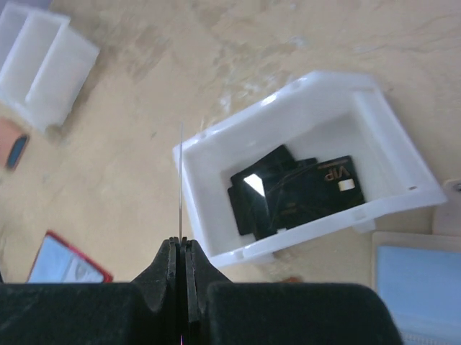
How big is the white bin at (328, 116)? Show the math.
Actual size: about 18.4 cm
Edge pixels: (187, 210), (402, 128)
Apparent size = sqrt((402 - 187)^2 + (210 - 128)^2) = 230 px
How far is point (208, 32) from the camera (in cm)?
41.7
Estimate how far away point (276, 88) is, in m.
0.35
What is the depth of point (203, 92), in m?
0.40
